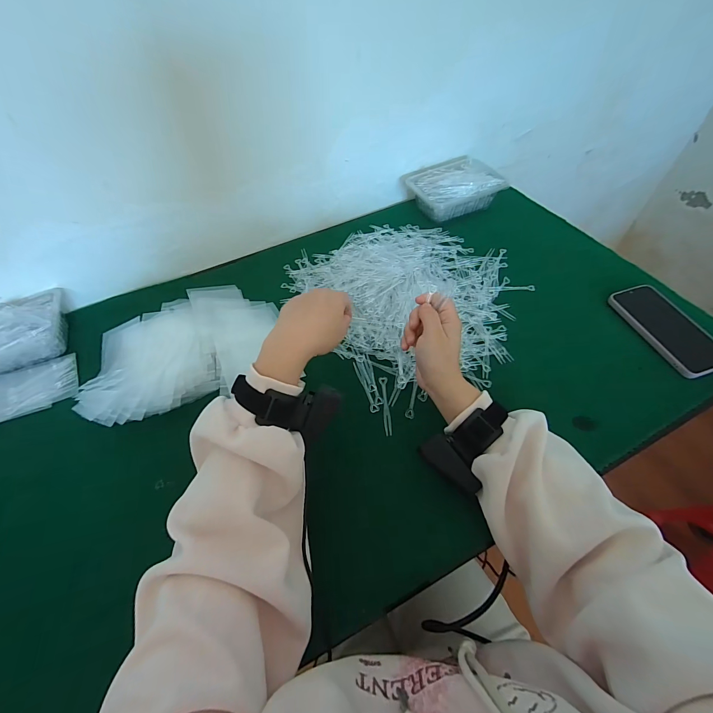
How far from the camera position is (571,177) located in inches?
36.63

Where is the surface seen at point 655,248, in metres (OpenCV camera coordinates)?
(1.143, -0.417, 1.223)

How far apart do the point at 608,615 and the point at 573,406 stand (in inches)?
9.68

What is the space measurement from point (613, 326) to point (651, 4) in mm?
657

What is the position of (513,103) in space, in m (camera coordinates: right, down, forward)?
(0.324, -0.527, 0.663)

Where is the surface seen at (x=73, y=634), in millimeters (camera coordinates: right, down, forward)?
(-429, 419, 518)

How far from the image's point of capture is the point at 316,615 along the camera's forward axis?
329 mm

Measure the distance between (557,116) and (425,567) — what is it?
3.020ft

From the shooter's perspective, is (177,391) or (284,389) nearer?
(284,389)

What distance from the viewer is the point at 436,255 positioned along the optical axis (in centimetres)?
60.1

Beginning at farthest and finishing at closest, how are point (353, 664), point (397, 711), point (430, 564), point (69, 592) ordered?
point (69, 592) > point (430, 564) > point (353, 664) > point (397, 711)

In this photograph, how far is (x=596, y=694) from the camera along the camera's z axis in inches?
8.99

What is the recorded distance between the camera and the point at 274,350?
32.2 centimetres

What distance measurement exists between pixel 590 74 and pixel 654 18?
4.98 inches

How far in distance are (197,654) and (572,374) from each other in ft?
1.59

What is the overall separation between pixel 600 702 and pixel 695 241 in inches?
58.99

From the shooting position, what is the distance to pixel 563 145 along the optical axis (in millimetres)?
812

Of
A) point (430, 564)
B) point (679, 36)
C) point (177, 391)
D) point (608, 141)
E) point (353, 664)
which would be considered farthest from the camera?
point (608, 141)

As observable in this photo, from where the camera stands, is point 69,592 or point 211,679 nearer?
point 211,679

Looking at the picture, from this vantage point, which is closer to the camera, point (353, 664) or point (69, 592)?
point (353, 664)

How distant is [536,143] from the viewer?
0.75 m

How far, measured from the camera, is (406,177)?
2.237 ft

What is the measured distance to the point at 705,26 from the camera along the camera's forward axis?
66.9 centimetres
